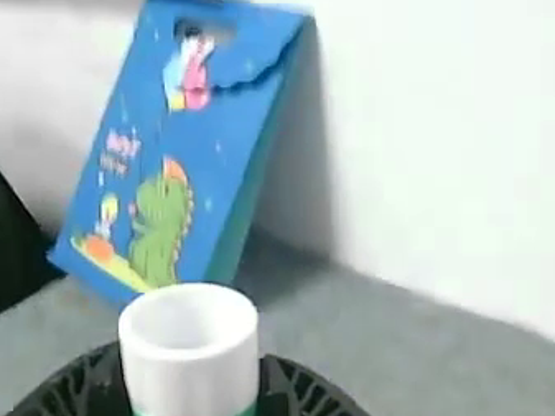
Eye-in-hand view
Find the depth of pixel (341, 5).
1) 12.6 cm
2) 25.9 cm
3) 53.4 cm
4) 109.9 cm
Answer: 3
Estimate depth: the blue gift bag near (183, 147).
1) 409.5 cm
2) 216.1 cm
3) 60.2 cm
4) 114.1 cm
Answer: 3
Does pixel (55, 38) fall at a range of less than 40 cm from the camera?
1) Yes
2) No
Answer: 2
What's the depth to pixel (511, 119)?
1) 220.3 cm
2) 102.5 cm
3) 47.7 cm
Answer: 3
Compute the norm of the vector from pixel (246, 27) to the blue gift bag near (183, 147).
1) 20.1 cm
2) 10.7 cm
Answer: 2
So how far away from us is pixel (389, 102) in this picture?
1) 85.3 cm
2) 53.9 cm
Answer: 2
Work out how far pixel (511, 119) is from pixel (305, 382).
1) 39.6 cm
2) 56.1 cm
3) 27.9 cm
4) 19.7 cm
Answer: 1
